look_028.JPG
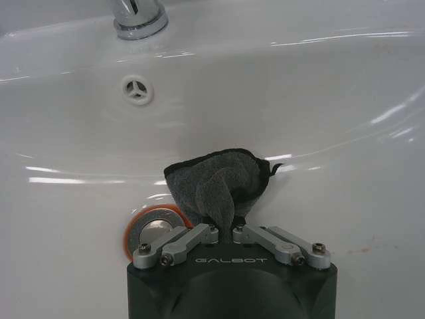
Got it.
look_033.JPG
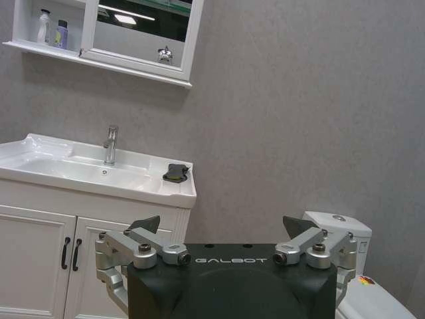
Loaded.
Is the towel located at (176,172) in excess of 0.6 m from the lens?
Yes.
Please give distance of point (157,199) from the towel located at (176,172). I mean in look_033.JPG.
Approximately 0.314 m.
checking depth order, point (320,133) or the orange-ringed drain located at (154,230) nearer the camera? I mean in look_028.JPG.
Point (320,133).
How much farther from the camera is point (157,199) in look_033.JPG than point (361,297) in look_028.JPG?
0.706 m.
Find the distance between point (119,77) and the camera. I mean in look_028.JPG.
Approximately 0.215 m.
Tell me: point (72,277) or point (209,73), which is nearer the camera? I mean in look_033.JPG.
Point (72,277).
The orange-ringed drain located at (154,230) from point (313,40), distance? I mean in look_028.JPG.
Approximately 0.210 m.
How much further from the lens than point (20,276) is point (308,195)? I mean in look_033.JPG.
Approximately 0.532 m.
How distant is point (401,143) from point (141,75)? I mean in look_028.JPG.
Approximately 0.225 m.
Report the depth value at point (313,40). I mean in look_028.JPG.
Approximately 0.189 m.
